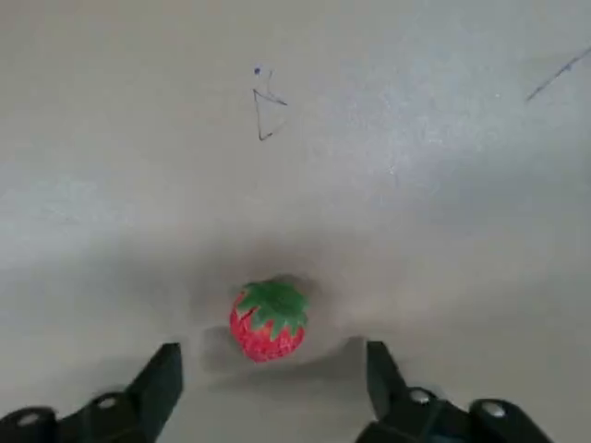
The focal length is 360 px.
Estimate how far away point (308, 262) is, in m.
0.16
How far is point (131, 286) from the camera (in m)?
0.16
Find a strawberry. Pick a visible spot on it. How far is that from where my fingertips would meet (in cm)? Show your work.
Where the fingertips would meet: at (277, 348), depth ≈ 15.6 cm
Strawberry: at (268, 317), depth ≈ 13.7 cm
Ahead = object depth - fingertip depth = 13.7 - 15.6 = -1.9 cm
Right of the fingertips ≈ -0.2 cm
Down from the fingertips ≈ -1.8 cm
Straight-line distance = √(ahead² + right² + down²) = √((-1.9)² + (-0.2)² + (-1.8)²) = 2.6 cm
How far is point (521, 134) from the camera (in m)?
0.15
